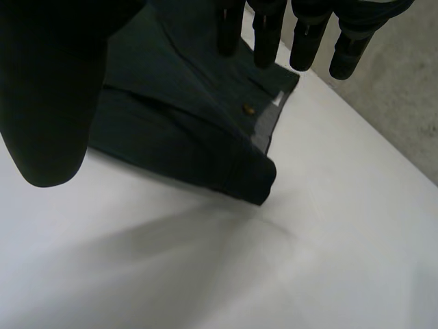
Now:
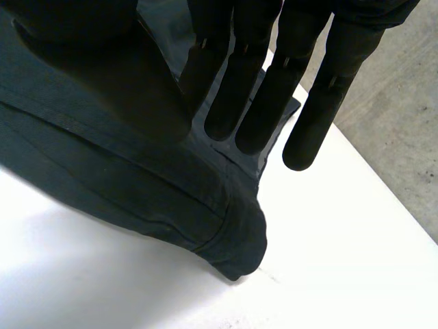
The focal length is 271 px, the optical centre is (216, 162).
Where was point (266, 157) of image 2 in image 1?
[270, 135]
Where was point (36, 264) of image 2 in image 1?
[111, 233]
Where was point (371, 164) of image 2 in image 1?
[376, 126]
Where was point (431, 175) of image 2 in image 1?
[433, 129]
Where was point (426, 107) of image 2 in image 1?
[423, 65]
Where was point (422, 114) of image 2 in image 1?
[420, 72]
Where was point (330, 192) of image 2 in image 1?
[333, 157]
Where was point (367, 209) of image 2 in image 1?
[371, 168]
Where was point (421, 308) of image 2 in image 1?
[422, 247]
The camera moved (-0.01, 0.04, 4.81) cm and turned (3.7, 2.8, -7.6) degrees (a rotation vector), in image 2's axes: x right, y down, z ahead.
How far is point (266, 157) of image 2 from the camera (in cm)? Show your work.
Match in image 1: (270, 135)
Lens distortion: small
Corrected for the turn = (270, 135) rotated by (-3.7, -2.8, 7.6) degrees = (258, 159)
Disparity in x = 258 - 266 = -8 px, too small to triangulate
Estimated depth ≈ 32.4 cm
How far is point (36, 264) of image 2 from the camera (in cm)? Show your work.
Match in image 1: (111, 233)
Lens distortion: small
Corrected for the turn = (111, 233) rotated by (-3.7, -2.8, 7.6) degrees = (83, 238)
Disparity in x = 83 - 36 = 47 px
Pixels from centre = 83 - 216 = -133 px
Depth = (focal length · move right - pixels from centre · move ahead) / disparity = (271 · (-0.01) - (-133) · 4.81) / 47 = (-2.71 - (-639.73)) / 47 = 637.02 / 47 = 13.6 cm
